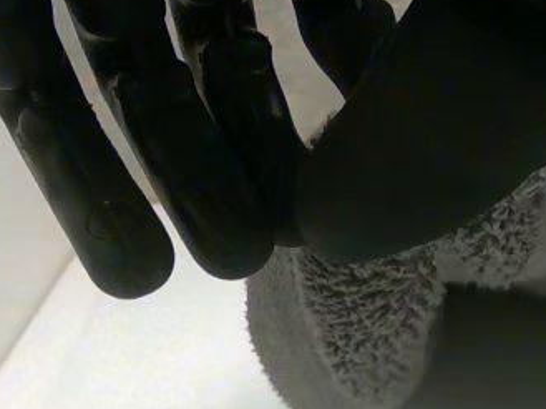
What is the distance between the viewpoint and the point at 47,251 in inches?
25.48

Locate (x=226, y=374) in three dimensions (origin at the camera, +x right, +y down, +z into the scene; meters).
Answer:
(-0.028, 0.102, 0.382)

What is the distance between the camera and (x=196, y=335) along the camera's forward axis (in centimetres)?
43.8

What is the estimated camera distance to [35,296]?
1.925 ft

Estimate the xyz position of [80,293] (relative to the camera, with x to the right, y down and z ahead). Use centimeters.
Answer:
(-17.1, 8.0, 58.2)

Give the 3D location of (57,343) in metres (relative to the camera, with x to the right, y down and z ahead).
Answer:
(-0.166, 0.107, 0.500)

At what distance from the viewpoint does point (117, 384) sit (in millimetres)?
411

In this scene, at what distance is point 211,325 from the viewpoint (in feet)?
1.45

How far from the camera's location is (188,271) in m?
0.54

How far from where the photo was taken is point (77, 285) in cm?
60.4

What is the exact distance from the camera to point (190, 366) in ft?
1.33

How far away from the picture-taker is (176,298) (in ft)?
1.65

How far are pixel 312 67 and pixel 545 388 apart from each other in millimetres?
525
